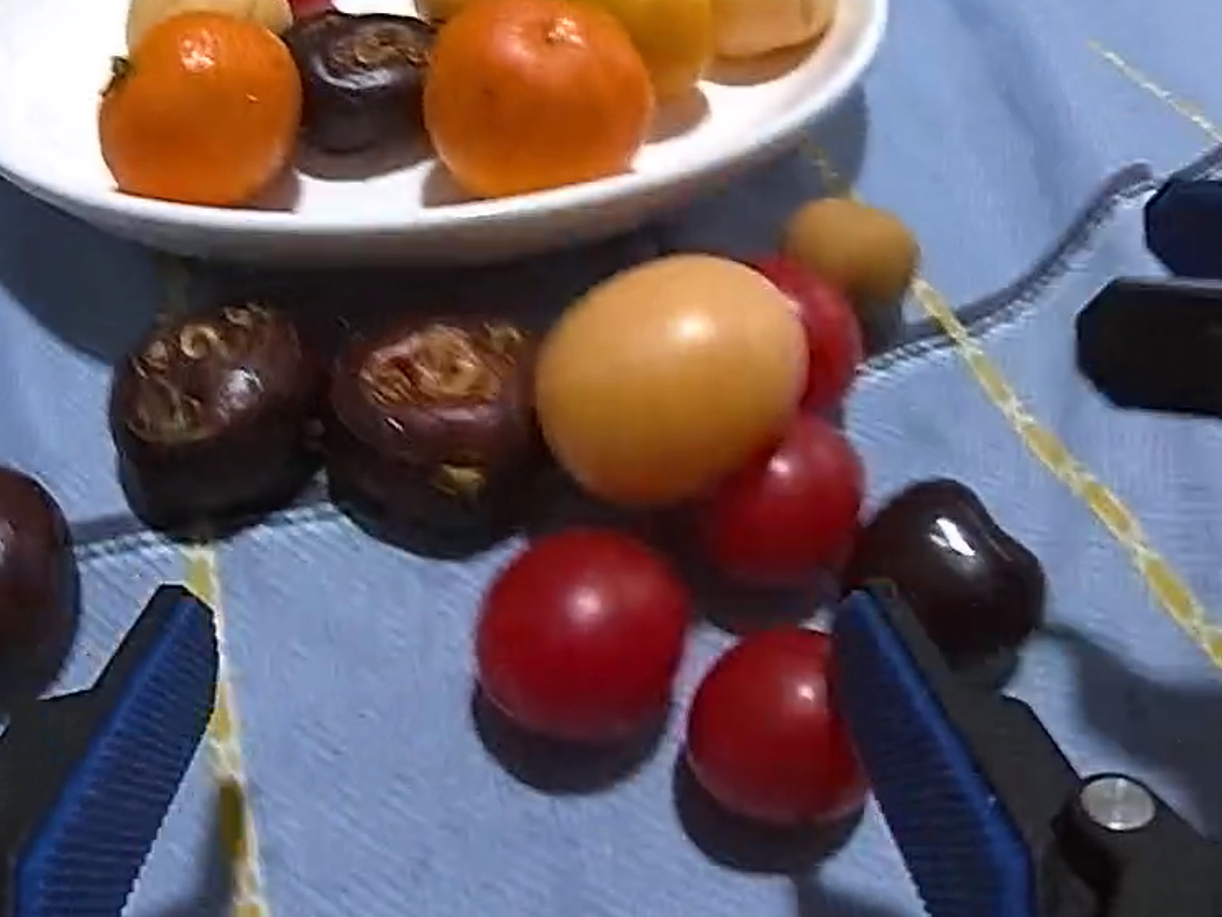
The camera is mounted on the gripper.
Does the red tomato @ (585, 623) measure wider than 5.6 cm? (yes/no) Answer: no
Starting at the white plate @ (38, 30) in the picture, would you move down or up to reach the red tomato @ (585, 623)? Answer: down
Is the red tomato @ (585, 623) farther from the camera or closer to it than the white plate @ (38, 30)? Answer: closer
